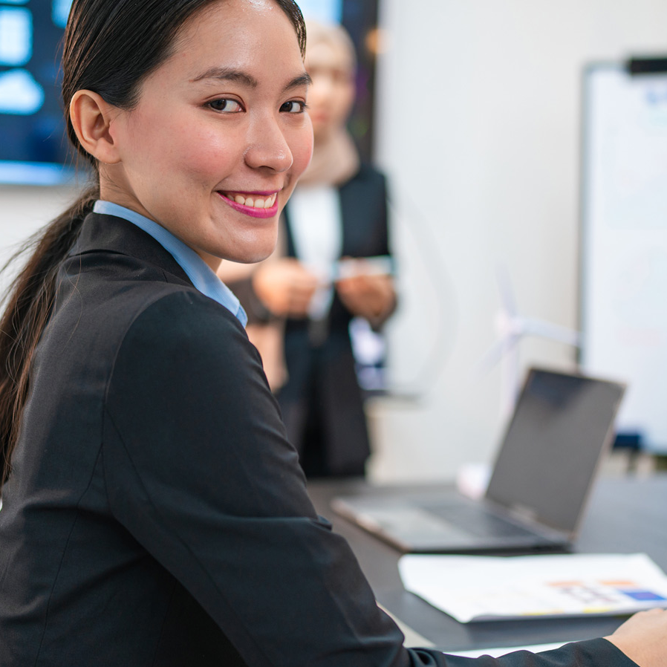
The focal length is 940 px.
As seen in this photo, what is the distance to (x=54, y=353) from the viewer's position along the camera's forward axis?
2.52ft

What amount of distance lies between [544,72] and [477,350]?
0.97 metres

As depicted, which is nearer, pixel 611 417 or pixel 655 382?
pixel 611 417

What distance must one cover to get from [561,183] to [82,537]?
9.23 ft

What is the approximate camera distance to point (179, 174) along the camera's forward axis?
2.70ft

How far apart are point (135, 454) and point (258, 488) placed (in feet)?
0.31

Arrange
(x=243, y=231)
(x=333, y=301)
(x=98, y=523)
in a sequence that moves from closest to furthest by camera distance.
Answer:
1. (x=98, y=523)
2. (x=243, y=231)
3. (x=333, y=301)

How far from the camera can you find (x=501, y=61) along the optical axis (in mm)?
3199

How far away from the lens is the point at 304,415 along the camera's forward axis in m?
2.37

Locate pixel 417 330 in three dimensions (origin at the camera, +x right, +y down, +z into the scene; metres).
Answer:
(0.28, -0.01, 3.18)

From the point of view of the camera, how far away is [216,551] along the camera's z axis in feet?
2.21

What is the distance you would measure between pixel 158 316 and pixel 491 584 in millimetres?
686

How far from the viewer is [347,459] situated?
2347 millimetres

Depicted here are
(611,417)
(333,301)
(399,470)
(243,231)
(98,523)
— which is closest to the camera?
(98,523)

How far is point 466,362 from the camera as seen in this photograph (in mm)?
3223

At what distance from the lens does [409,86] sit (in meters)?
3.14

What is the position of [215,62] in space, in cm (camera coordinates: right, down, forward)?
(-10, -23, 81)

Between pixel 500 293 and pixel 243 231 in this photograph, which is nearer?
pixel 243 231

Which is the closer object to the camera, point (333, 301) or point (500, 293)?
point (333, 301)

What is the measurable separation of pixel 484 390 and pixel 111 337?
104 inches

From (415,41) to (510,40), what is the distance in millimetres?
333

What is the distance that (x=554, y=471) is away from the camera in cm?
145

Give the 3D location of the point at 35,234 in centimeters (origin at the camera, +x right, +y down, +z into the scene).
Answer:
(-33, -11, 103)
